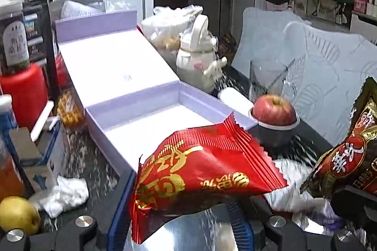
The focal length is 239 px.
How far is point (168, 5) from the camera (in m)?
3.708
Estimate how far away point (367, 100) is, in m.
0.105
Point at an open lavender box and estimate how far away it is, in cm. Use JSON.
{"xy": [164, 119], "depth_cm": 49.1}
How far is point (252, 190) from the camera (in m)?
0.077
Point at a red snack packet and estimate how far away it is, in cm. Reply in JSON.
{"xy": [202, 173], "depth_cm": 8.5}
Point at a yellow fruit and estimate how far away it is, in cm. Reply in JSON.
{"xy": [18, 214], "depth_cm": 21.8}
